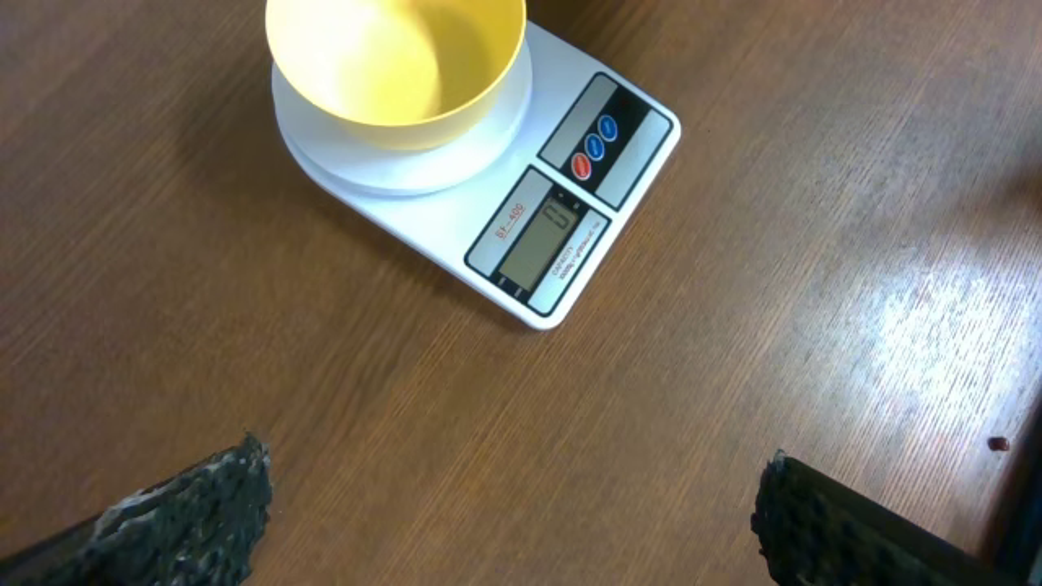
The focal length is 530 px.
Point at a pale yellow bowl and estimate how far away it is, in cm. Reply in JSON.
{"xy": [399, 64], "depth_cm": 28.3}
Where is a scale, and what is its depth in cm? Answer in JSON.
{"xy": [512, 202], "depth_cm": 28.9}
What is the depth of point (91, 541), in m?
0.061
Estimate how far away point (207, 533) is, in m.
0.077
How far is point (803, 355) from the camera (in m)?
0.297
